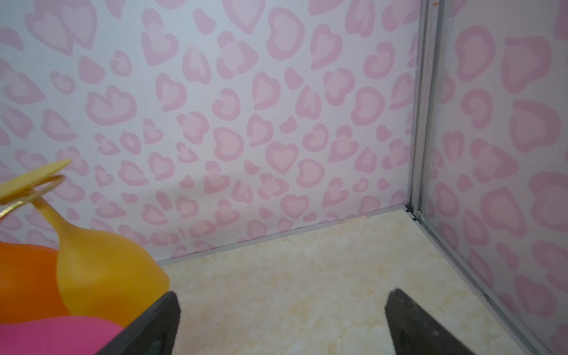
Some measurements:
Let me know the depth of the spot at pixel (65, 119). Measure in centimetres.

41.8 centimetres.

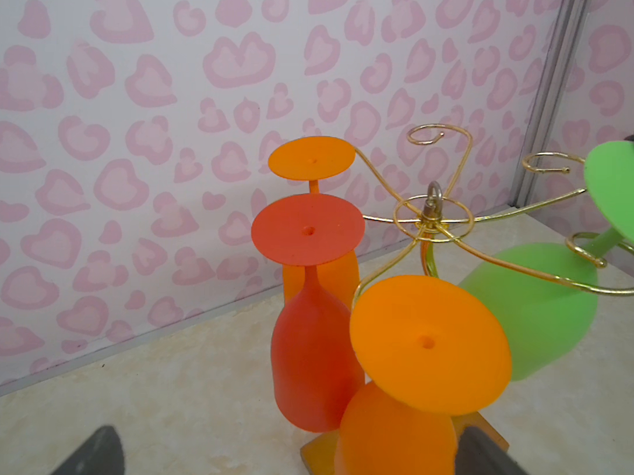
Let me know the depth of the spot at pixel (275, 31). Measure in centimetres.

52.6 centimetres.

